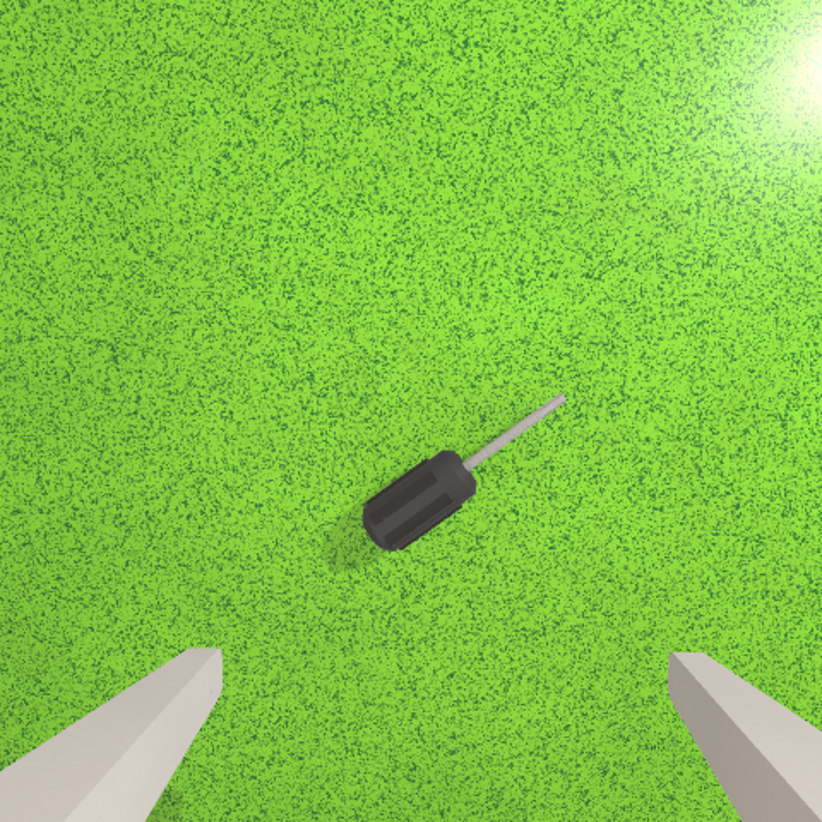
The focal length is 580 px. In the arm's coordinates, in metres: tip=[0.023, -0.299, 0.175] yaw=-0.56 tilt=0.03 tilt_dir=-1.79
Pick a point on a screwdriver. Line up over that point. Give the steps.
Screwdriver: at (434, 490)
Going straight down, the gripper lands at: (441, 505)
Gap right in the picture ≈ -0.003 m
Gap up in the picture ≈ 0.006 m
Picture right, in the arm's axes = (cos(yaw), sin(yaw)) = (cos(-0.56), sin(-0.56)) = (0.847, -0.531)
Picture up, in the arm's axes = (-sin(yaw), cos(yaw)) = (0.531, 0.847)
Move = gap right * picture right + gap up * picture up = -0.003 * (0.847, -0.531) + 0.006 * (0.531, 0.847) = (0.001, 0.007) m
Target = tip + move = (0.023, -0.299) + (0.001, 0.007) = (0.024, -0.292) m
Distance to move = sqrt(0.001^2 + 0.007^2) = 0.007 m
Lined up before the move (within 0.02 m)? 0.007 < 0.02, so yes
